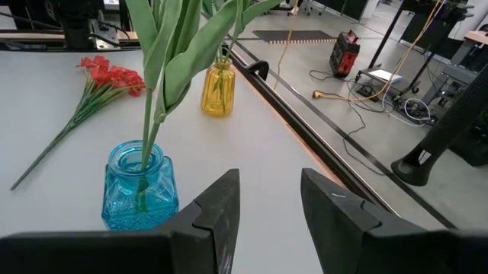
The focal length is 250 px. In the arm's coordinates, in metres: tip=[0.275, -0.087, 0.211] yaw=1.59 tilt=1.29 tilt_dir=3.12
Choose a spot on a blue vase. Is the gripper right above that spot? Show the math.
Blue vase: at (141, 186)
Where the gripper would land: below the image
Gap right in the image: about -0.093 m
Gap up in the image: about 0.078 m
Image right, in the arm's axes = (cos(yaw), sin(yaw)) = (cos(1.59), sin(1.59)) = (-0.019, 1.000)
Image up, in the arm's axes = (-sin(yaw), cos(yaw)) = (-1.000, -0.019)
Move = gap right * image right + gap up * image up = -0.093 * (-0.019, 1.000) + 0.078 * (-1.000, -0.019) = (-0.076, -0.094) m
Target = tip + move = (0.275, -0.087) + (-0.076, -0.094) = (0.199, -0.181) m
Distance to move = sqrt((-0.076)^2 + (-0.094)^2) = 0.121 m
Lined up (within 0.02 m)? 0.121 >= 0.02, so no
